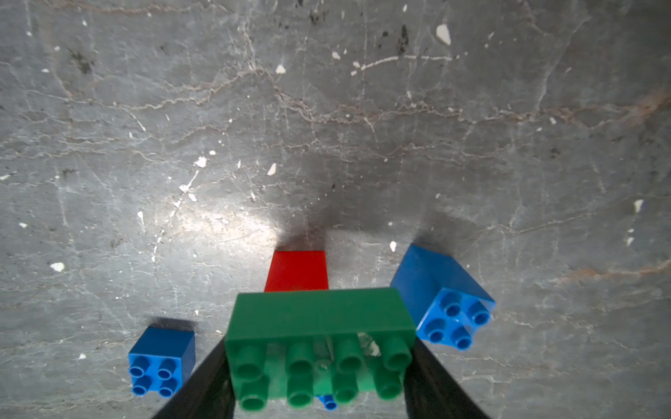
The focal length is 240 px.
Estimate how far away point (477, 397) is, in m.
0.205
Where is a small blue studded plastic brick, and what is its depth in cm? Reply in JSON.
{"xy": [448, 303], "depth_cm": 11.3}
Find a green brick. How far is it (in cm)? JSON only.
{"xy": [304, 339], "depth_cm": 7.2}
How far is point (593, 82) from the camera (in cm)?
12.0
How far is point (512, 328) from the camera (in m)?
0.178
